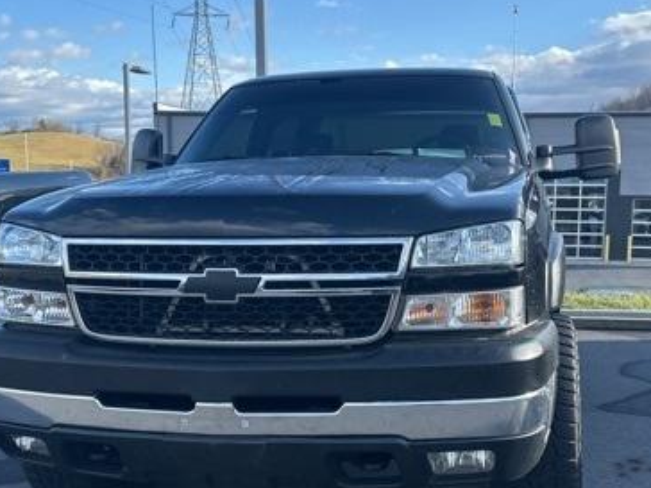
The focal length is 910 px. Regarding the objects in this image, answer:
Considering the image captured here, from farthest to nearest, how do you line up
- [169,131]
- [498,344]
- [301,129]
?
[169,131] → [301,129] → [498,344]

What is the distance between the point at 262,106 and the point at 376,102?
64 cm

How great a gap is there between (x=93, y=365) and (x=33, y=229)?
1.93 ft

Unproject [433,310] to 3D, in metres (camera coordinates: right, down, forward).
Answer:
(0.35, 0.21, 2.90)

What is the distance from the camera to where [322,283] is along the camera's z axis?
2913 millimetres

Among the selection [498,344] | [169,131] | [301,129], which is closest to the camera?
[498,344]

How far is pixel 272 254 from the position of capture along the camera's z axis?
2.96m

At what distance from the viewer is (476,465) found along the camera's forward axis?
2.93 meters

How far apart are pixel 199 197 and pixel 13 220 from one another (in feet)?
2.46

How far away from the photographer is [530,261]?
9.94ft

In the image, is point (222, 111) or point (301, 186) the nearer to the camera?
point (301, 186)

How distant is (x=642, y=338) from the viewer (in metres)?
7.87

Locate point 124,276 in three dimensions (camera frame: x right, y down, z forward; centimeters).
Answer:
(-67, 11, 310)

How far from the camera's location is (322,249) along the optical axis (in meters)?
2.93

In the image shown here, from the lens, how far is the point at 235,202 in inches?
121

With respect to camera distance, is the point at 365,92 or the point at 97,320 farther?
the point at 365,92

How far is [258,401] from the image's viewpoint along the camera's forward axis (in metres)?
2.91

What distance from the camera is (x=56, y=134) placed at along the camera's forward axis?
6495cm

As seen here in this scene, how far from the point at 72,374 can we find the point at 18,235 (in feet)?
1.98

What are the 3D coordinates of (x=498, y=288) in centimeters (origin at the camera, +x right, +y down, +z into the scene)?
(56, 14, 290)

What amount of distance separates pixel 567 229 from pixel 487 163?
40.7 m

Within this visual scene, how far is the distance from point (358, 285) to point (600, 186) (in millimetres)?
41216

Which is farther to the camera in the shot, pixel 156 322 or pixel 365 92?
pixel 365 92
